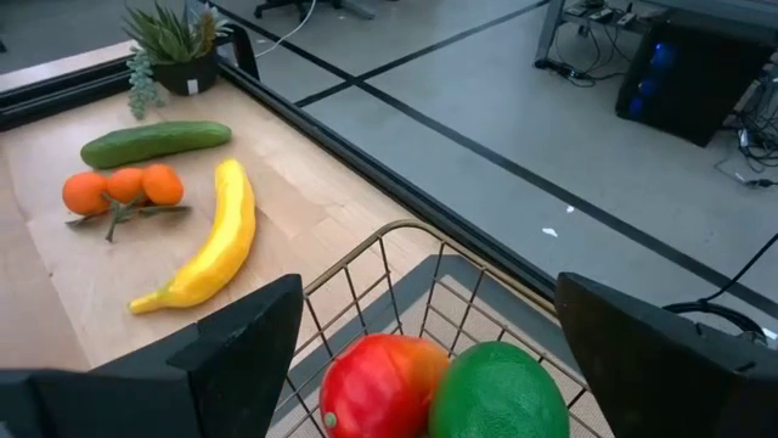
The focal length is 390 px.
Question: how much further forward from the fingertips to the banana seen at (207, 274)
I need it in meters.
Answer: 0.197 m

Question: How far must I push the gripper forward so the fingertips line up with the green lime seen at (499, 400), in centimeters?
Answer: 3.9 cm

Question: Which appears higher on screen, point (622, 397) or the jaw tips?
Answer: the jaw tips

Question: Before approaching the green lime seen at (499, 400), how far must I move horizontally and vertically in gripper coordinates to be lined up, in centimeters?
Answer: 3.7 cm to the right and 8.0 cm down

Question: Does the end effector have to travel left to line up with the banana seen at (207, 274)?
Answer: yes

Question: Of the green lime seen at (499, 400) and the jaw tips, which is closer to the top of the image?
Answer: the jaw tips

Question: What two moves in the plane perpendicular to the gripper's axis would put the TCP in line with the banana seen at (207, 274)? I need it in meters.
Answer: 0.166 m to the left and 0.102 m down

